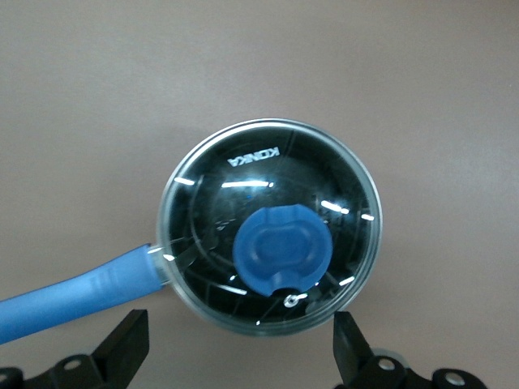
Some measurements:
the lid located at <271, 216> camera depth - 19.2 cm
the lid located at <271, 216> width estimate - 17.5 cm
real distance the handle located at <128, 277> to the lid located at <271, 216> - 12.7 cm
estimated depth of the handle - 23.9 cm
